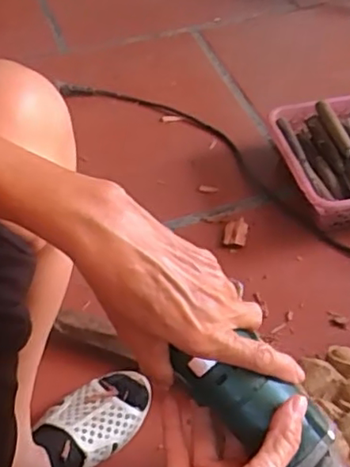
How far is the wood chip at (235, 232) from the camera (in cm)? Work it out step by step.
Edge pixels: (240, 217), (240, 247)
Actual size ≈ 4.3 cm
Size in pixels = 247 − 217 = 30 px
Focal length ≈ 600 px
Depth = focal length × actual size / size in pixels = 600 × 4.3 / 30 = 86.0 cm
